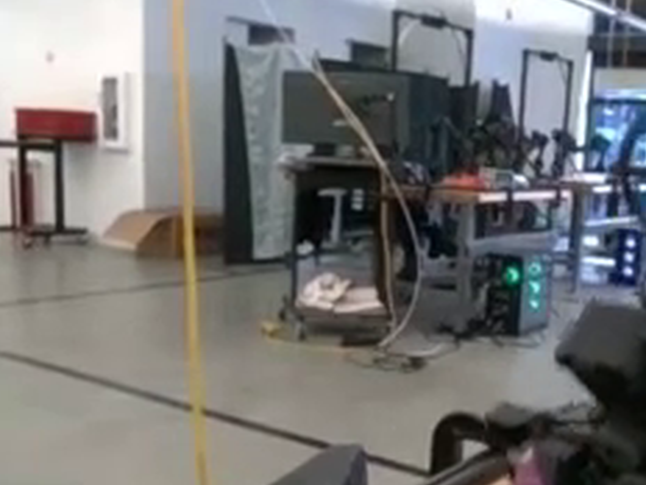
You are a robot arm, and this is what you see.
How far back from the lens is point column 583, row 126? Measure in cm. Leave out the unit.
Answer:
555.1
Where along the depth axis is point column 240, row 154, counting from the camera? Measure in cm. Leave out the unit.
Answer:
631.0
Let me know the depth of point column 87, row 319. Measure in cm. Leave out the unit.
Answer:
511.4
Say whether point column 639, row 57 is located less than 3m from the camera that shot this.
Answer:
no
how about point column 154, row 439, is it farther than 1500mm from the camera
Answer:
yes
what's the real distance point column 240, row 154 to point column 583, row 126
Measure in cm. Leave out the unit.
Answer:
228.6
